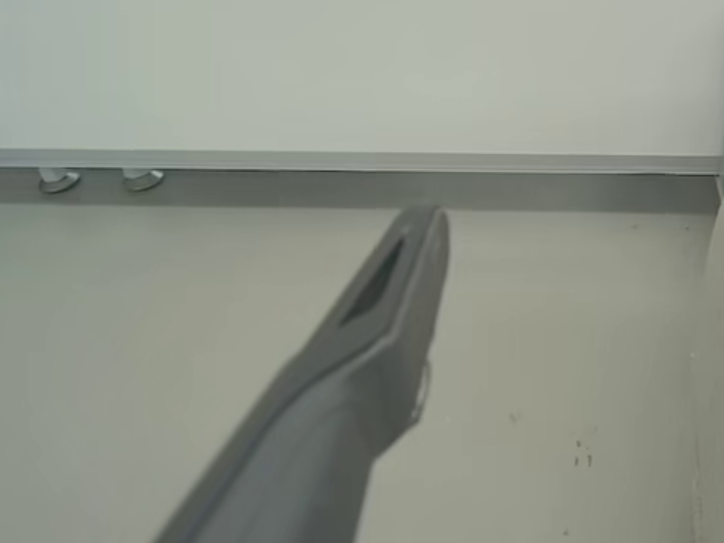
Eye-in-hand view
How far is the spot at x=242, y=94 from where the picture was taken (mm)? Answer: 654 millimeters
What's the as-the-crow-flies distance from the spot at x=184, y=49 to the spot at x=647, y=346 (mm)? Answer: 439 millimeters
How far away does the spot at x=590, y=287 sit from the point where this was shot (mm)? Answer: 593 millimeters
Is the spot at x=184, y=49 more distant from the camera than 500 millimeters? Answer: yes
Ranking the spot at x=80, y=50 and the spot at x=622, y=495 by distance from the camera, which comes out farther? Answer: the spot at x=80, y=50
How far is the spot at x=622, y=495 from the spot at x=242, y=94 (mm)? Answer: 435 millimeters
